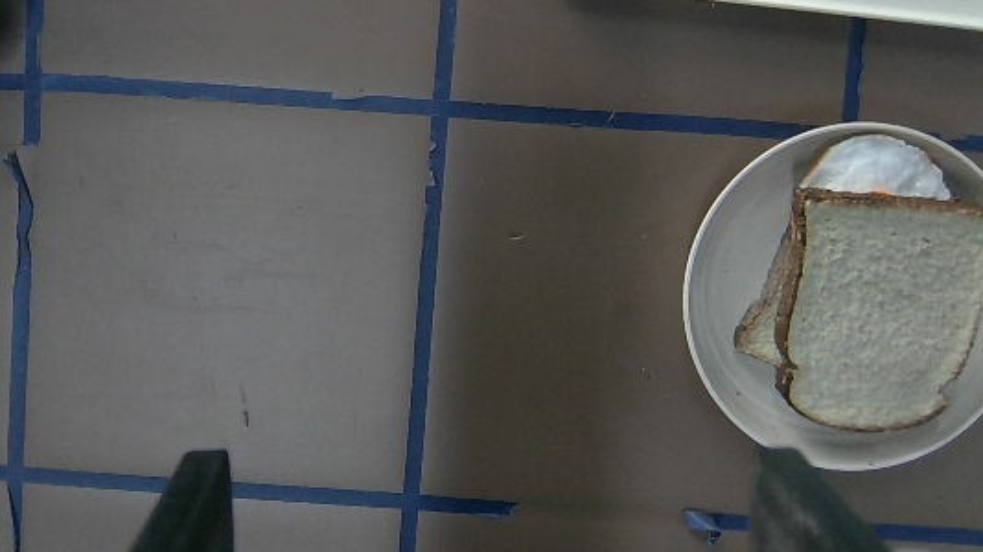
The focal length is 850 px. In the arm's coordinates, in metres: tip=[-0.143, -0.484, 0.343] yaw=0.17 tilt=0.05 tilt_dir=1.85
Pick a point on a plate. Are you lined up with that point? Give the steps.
Plate: at (717, 273)
Where the gripper would land: (442, 231)
Error right in the image ≈ 0.162 m
Error up in the image ≈ -0.026 m
Image right, in the arm's axes = (cos(yaw), sin(yaw)) = (cos(0.17), sin(0.17)) = (0.986, 0.169)
Image up, in the arm's axes = (-sin(yaw), cos(yaw)) = (-0.169, 0.986)
Move = error right * image right + error up * image up = 0.162 * (0.986, 0.169) + (-0.026) * (-0.169, 0.986) = (0.164, 0.002) m
Goal = tip + move = (-0.143, -0.484) + (0.164, 0.002) = (0.021, -0.482) m
Length of the move = sqrt(0.164^2 + 0.002^2) = 0.164 m
Lined up (within 0.02 m)? 0.164 >= 0.02, so no
